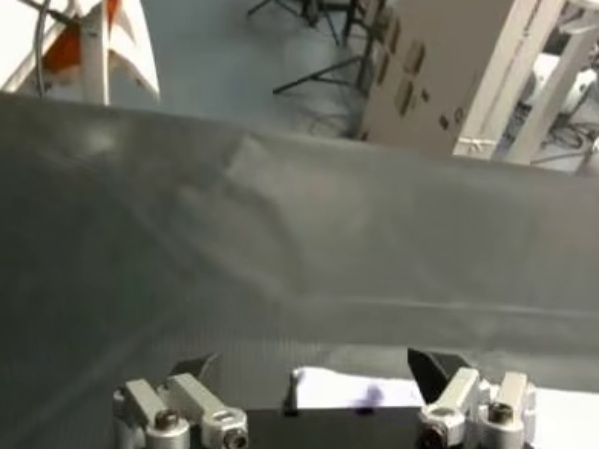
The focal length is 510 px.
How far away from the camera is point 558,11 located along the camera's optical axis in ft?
3.478

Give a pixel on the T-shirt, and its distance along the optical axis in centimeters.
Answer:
(343, 393), 23.0 centimeters

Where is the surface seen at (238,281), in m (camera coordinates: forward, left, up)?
(0.274, 0.033, -0.031)

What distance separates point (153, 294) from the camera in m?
0.255

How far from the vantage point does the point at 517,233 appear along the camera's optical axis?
0.357 meters

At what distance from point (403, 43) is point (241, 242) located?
1482 mm

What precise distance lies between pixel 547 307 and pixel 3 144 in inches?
14.09

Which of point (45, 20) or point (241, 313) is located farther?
point (45, 20)

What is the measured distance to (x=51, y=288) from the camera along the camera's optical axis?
9.66 inches

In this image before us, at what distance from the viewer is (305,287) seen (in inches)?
11.00

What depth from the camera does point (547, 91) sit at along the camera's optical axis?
1407 mm

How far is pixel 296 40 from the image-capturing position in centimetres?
288.8

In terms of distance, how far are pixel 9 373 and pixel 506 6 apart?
1143 millimetres

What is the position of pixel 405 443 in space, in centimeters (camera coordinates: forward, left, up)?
(15.6, -3.3, -6.9)

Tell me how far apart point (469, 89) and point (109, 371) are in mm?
1155

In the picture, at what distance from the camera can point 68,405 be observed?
0.666 ft

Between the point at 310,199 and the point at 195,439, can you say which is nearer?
the point at 195,439

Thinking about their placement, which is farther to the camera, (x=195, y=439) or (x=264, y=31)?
(x=264, y=31)
